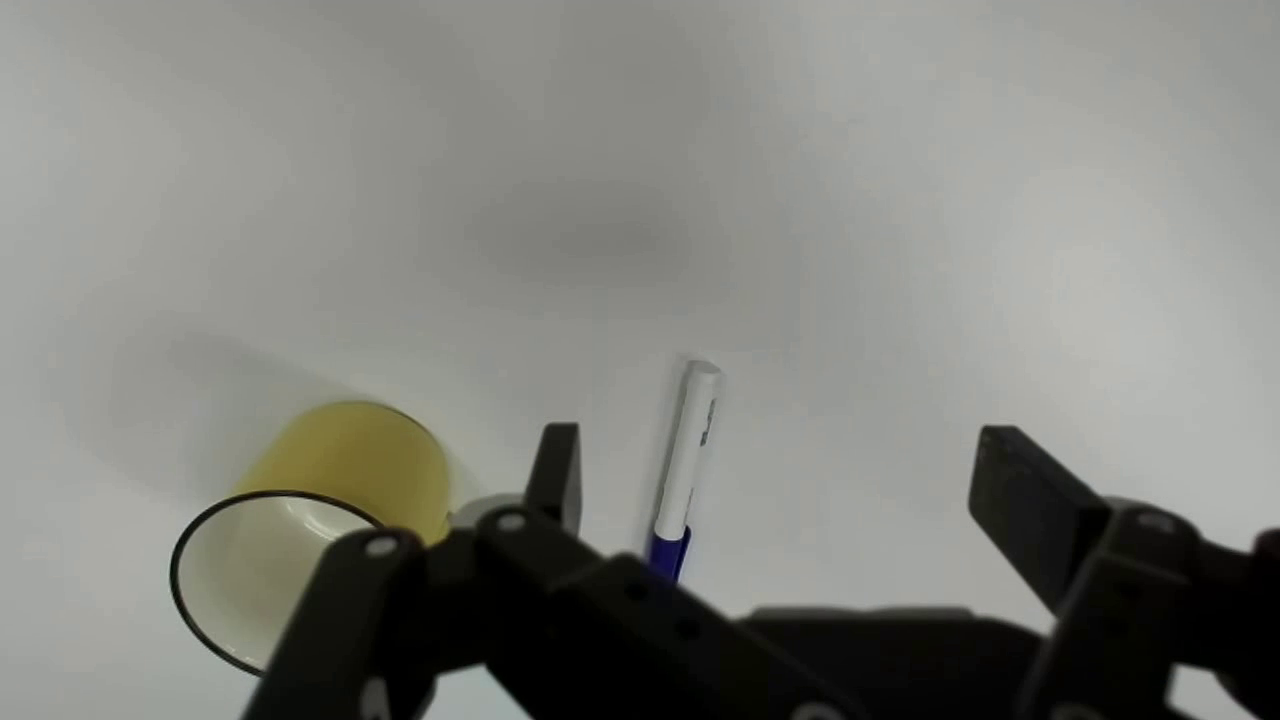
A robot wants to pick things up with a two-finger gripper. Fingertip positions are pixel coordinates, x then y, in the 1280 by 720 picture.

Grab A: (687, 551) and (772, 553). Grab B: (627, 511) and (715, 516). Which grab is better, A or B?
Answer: B

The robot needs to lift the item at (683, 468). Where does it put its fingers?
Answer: [[634, 470], [722, 489]]

